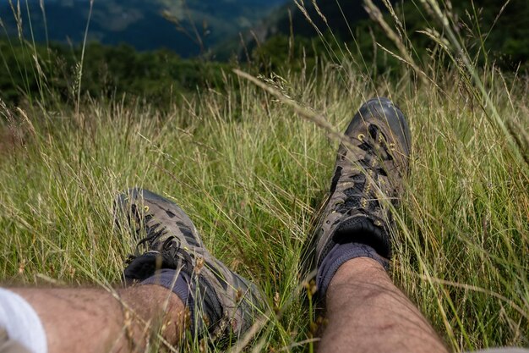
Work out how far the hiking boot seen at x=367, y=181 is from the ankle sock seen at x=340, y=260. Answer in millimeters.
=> 194
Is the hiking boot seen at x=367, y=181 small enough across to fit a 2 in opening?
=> no
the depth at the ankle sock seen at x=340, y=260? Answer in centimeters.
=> 107.1
